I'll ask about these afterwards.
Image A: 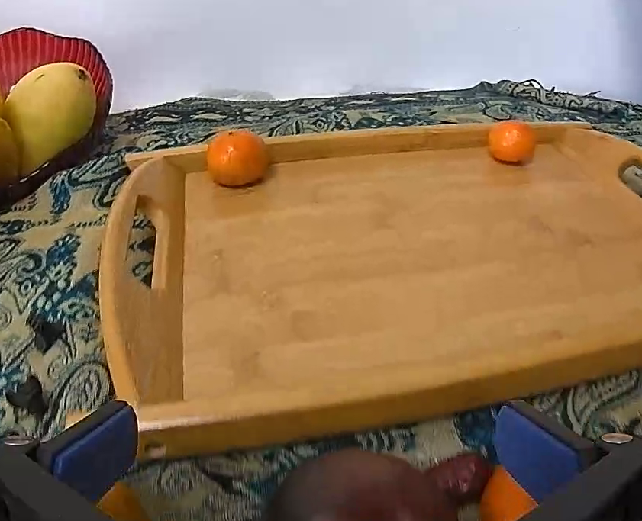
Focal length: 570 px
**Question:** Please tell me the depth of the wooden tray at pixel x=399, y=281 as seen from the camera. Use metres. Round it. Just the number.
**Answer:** 0.29

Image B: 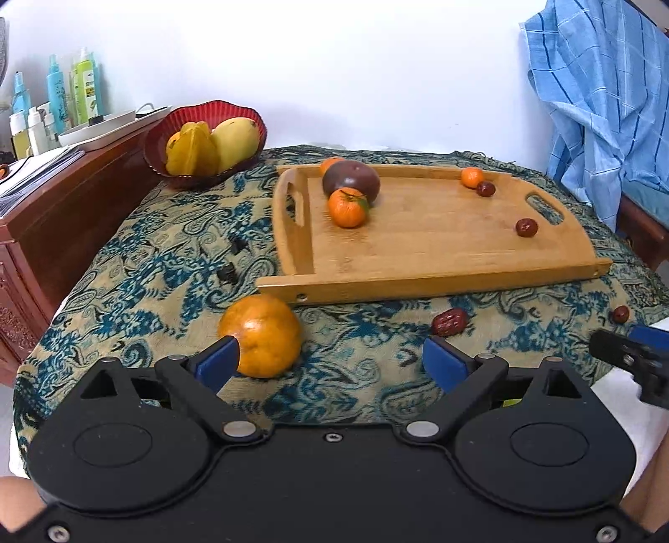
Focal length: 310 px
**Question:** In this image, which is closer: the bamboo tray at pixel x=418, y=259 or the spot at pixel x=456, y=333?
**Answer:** spot at pixel x=456, y=333

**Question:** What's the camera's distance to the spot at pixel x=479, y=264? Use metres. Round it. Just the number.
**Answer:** 0.28

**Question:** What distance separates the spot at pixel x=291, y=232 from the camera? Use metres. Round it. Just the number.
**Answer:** 0.27

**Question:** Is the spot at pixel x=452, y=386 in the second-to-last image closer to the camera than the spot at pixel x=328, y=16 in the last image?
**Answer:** yes

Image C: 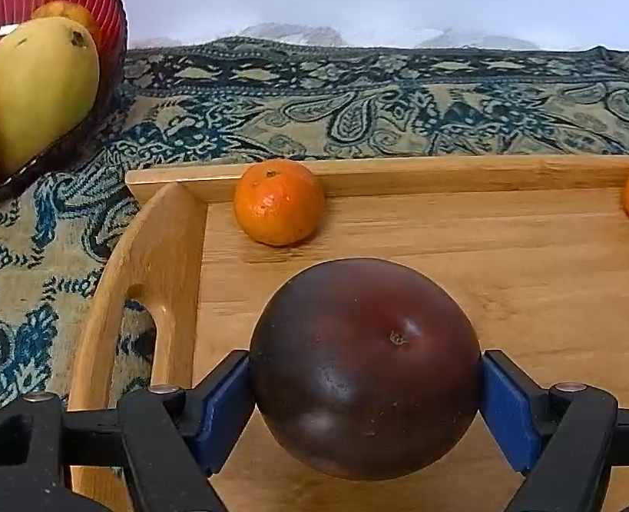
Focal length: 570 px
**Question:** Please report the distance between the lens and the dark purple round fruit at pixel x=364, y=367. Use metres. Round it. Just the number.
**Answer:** 0.13

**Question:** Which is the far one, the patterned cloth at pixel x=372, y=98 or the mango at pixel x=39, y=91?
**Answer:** patterned cloth

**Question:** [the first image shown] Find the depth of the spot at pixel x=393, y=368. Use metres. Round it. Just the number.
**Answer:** 0.24

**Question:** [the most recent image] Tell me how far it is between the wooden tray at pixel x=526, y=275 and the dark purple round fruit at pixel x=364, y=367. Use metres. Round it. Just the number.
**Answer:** 0.16

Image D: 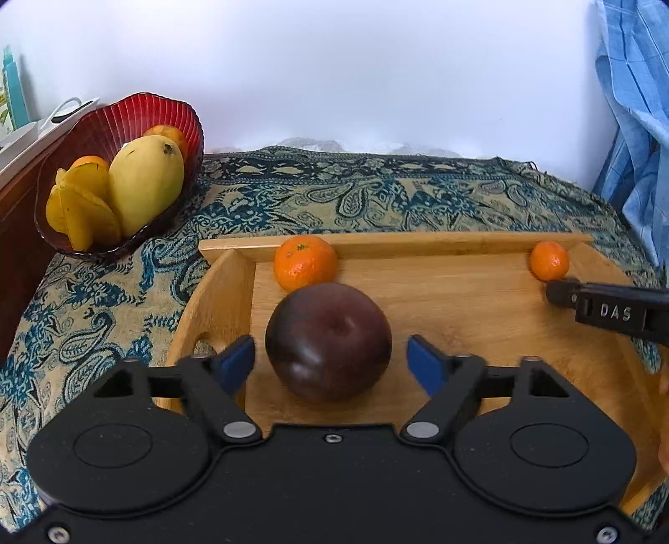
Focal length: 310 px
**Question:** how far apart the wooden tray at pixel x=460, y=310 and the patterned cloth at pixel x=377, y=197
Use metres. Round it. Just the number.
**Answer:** 0.16

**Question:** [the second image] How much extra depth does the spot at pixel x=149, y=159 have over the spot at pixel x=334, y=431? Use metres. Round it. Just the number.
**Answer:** 0.36

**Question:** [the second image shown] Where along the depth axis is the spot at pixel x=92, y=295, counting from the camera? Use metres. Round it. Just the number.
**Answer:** 0.25

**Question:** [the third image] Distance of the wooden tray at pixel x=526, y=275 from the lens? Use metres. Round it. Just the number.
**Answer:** 0.26

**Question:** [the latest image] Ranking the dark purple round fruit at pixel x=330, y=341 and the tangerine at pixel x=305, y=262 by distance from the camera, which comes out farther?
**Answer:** tangerine

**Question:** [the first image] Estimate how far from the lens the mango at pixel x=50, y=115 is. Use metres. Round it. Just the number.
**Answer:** 0.40

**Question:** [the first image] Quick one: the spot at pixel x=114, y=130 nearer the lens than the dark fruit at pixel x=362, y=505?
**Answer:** no

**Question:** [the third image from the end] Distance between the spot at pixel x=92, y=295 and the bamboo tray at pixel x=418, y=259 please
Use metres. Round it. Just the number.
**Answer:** 0.33

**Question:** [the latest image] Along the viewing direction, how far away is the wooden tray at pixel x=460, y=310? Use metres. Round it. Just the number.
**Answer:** 0.21

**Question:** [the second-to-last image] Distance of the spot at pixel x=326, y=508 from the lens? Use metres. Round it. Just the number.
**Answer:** 0.19

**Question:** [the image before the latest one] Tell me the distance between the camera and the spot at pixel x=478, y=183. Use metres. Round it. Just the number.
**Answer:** 0.30

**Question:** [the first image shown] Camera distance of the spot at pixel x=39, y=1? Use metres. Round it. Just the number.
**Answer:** 0.58

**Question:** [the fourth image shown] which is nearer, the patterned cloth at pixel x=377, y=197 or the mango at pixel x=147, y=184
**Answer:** mango

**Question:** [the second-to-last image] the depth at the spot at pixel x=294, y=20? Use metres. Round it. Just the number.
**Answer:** 0.53

